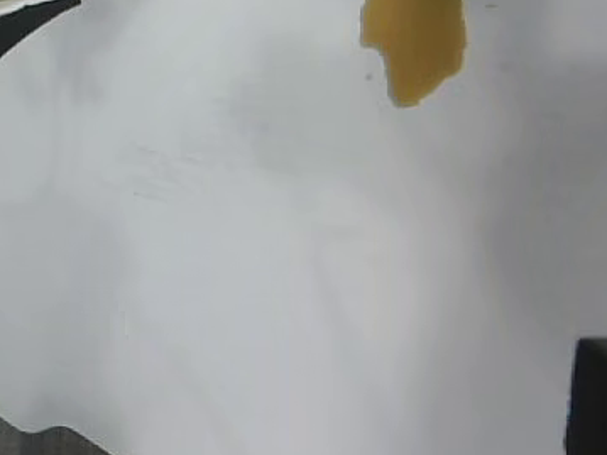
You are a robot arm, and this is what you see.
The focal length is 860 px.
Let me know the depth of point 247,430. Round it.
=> The depth is 43 cm.
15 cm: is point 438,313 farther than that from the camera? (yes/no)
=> yes
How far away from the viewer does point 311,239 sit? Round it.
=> About 40 cm from the camera.
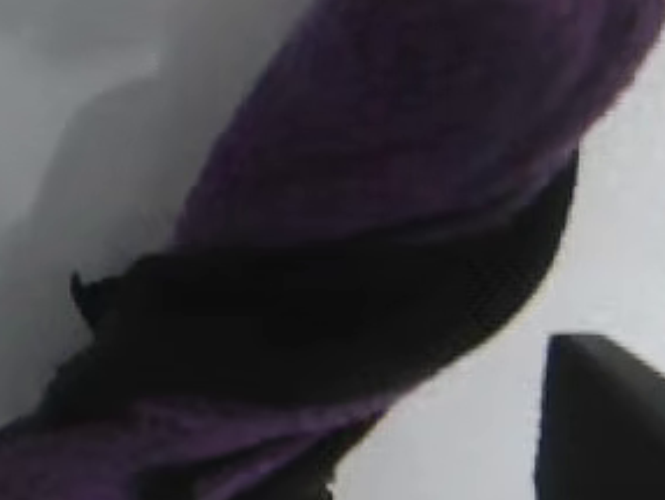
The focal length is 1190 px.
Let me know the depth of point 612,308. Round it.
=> The depth is 18 cm.
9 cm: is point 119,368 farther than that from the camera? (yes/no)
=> yes
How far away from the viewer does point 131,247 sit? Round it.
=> About 18 cm from the camera.
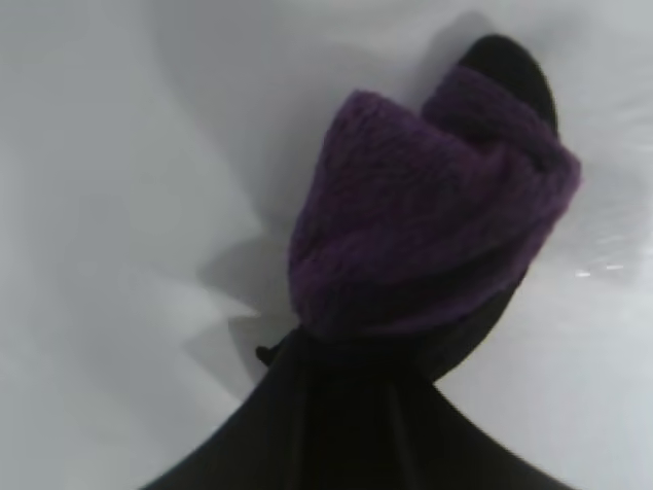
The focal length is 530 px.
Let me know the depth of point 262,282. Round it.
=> The depth is 15 cm.
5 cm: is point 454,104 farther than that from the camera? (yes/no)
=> yes
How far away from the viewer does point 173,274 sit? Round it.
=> About 16 cm from the camera.
